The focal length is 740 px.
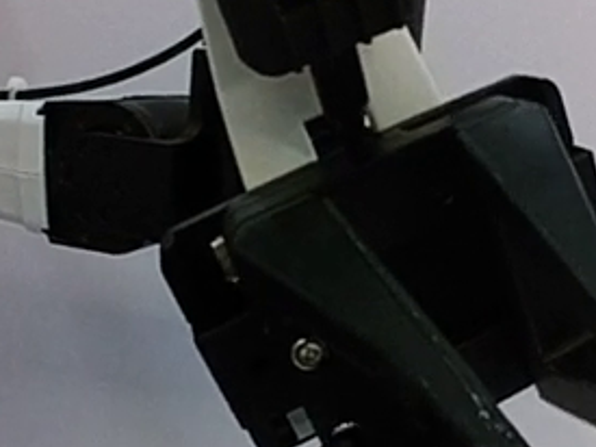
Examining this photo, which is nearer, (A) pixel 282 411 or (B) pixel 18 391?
(A) pixel 282 411

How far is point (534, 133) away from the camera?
0.452ft

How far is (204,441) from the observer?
0.65m

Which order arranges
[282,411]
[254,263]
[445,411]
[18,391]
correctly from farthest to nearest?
1. [18,391]
2. [282,411]
3. [254,263]
4. [445,411]

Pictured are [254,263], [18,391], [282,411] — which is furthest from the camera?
[18,391]

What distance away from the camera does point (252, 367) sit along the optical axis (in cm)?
16.4

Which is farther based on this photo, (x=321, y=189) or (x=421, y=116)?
(x=421, y=116)

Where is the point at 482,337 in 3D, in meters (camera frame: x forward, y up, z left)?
(0.162, -0.026, -0.041)

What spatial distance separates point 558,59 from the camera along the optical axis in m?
0.55

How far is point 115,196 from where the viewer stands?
0.873ft

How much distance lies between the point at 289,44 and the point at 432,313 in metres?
0.07

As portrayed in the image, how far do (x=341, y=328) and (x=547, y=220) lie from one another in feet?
0.13

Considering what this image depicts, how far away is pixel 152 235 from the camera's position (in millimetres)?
259

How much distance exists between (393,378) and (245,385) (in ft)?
0.20

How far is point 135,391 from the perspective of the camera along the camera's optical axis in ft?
2.11

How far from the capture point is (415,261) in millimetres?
156

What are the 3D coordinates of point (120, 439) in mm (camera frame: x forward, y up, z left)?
(657, -197, 168)

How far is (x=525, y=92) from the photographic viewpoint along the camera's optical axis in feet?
0.56

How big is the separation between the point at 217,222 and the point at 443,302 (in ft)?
0.17

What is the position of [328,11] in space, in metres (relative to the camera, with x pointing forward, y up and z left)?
(0.136, 0.040, -0.005)

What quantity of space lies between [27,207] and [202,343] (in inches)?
6.70

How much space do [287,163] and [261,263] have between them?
4.3 centimetres
